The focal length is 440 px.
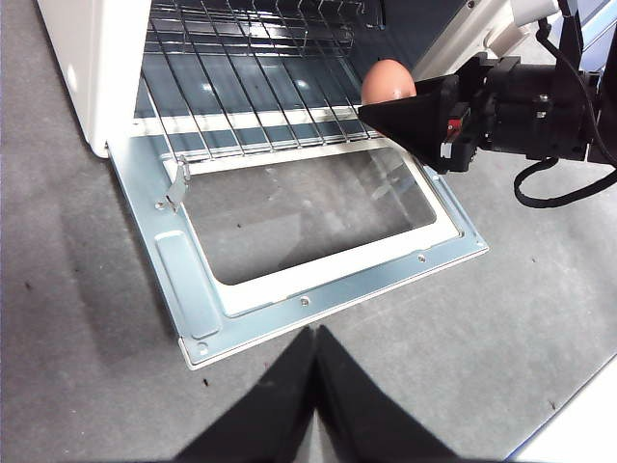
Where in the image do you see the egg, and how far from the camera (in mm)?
(388, 81), 370 mm

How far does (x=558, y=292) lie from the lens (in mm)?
494

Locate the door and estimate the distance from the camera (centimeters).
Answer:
[194, 280], 27.3 centimeters

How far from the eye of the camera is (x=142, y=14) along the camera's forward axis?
21.6cm

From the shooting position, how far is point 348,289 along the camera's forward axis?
0.320m

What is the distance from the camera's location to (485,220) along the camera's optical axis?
50.1 cm

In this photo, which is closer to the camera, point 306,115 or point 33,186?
point 33,186

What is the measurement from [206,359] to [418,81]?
0.286 meters

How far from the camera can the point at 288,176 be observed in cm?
40.5

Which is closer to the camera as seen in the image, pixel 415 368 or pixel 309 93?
pixel 415 368

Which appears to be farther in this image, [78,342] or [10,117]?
[10,117]

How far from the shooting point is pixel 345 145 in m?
0.430

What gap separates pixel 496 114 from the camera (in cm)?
32.0

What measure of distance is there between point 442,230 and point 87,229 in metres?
0.303

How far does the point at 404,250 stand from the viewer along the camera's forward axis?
1.217ft

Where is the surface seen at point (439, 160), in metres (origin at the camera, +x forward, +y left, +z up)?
(0.352, -0.099, 0.057)

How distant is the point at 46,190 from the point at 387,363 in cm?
28.1

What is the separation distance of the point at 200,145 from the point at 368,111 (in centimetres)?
14.6

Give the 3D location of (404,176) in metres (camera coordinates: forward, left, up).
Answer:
(0.477, -0.097, 0.061)
